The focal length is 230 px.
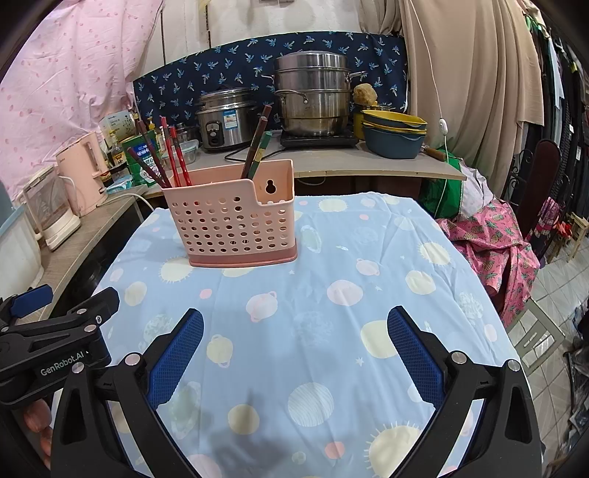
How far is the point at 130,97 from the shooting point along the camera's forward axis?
2.620ft

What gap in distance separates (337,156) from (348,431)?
0.716 metres

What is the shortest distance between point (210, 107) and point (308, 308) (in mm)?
834

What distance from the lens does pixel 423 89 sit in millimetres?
749

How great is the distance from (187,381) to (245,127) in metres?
0.884

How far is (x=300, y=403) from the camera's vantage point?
0.627 feet

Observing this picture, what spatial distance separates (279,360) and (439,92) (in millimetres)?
1210

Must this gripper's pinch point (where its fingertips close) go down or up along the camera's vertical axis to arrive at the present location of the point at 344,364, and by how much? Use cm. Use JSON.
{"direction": "down", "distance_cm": 9.1}

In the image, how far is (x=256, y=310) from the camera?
0.286m

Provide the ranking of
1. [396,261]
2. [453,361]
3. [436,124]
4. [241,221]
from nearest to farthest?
[453,361] < [241,221] < [396,261] < [436,124]

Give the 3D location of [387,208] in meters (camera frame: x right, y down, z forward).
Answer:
(0.203, -0.086, 0.473)

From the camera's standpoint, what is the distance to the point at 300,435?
165 mm

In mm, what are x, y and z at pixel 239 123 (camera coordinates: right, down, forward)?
(-223, -484, 782)

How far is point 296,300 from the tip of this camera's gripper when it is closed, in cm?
16.9

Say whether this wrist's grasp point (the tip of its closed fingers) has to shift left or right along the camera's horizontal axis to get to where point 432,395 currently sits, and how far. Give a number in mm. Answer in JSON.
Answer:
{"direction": "right", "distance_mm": 48}

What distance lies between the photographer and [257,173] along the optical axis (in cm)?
32.4

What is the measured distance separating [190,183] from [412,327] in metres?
0.342

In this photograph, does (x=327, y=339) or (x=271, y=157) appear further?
(x=271, y=157)

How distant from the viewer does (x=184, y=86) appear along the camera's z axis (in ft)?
2.800

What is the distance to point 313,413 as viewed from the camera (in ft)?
0.598

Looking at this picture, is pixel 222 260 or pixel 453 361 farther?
pixel 222 260

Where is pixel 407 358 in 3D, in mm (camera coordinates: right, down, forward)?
(49, 49, 83)

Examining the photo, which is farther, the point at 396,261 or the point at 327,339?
the point at 396,261

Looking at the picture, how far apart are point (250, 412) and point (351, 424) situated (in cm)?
10.2

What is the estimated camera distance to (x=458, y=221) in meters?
0.723

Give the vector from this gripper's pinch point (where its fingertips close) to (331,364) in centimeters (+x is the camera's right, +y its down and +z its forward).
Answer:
(3.8, 9.1, 9.4)

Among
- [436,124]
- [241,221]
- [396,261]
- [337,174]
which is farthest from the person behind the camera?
[436,124]
